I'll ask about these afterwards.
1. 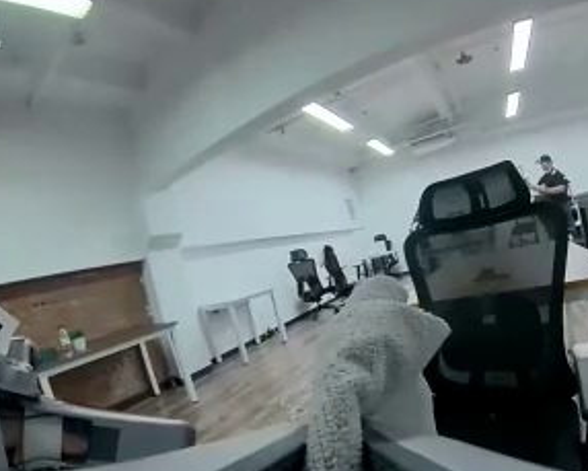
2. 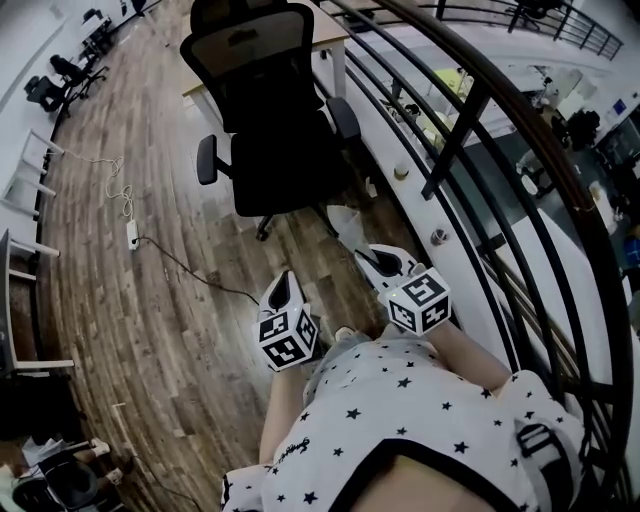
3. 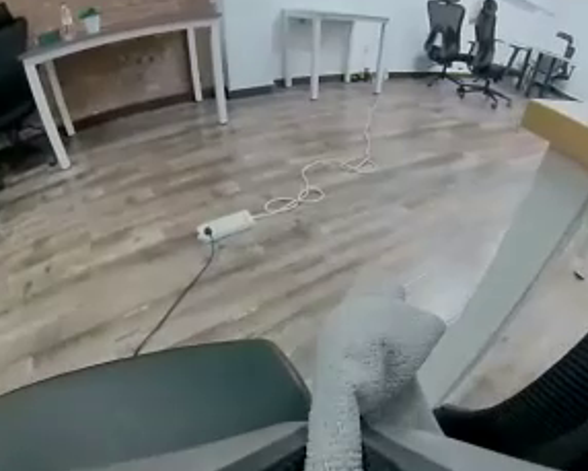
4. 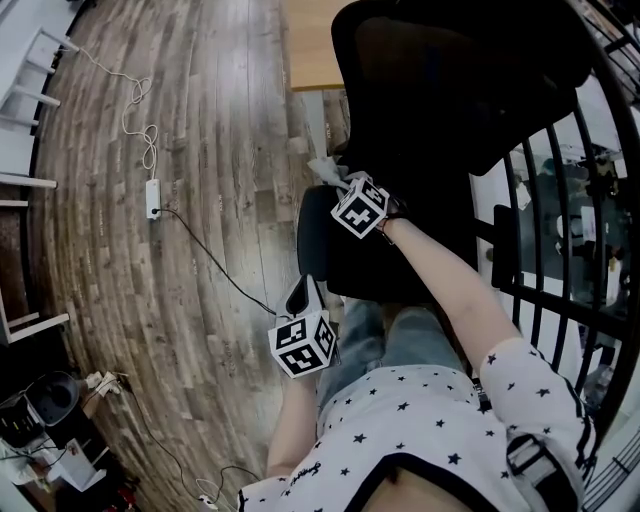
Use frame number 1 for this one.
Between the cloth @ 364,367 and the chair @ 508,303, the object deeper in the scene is the chair.
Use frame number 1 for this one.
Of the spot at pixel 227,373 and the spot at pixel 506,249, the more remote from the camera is the spot at pixel 227,373.
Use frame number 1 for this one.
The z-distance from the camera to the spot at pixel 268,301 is 14.9 ft.
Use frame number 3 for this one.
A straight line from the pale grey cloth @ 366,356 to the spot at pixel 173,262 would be 3.8 ft long.
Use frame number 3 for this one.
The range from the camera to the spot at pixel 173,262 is 3.8 ft.
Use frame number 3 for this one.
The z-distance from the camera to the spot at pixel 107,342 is 2.9 ft.
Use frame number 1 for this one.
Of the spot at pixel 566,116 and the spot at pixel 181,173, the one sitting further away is the spot at pixel 566,116.
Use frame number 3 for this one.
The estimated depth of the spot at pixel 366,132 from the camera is 6.8 ft.
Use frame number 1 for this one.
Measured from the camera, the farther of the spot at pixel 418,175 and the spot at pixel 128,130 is the spot at pixel 418,175.
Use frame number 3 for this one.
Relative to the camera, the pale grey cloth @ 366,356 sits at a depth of 0.3 ft.
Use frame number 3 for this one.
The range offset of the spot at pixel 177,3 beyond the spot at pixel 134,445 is 6.7 ft.
